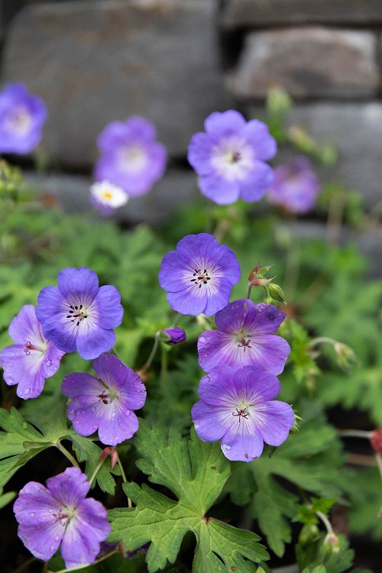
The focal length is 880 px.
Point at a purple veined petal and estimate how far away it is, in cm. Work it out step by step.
Position in the image: (273, 421)
Endpoints: (273, 401), (275, 445)
Span in pixels = √((275 − 273)² + (445 − 401)²) = 44 px
True span ≈ 2.1 cm
Distance = focal length × true span / span in pixels = 880 × 2.1 / 44 = 42.0 cm
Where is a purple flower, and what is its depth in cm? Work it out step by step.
Position in the image: (241, 411)
Endpoints: (199, 387), (287, 436)
Span in pixels = √((287 − 199)² + (436 − 387)²) = 101 px
True span ≈ 4.8 cm
Distance = focal length × true span / span in pixels = 880 × 4.8 / 101 = 41.8 cm
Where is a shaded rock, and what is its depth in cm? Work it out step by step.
Position in the image: (308, 63)
Endpoints: (236, 68), (375, 62)
Span in pixels = √((375 − 236)² + (68 − 62)²) = 139 px
True span ≈ 10.5 cm
Distance = focal length × true span / span in pixels = 880 × 10.5 / 139 = 66.5 cm
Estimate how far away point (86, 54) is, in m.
0.708
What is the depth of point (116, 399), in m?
0.433
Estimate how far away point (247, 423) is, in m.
0.419
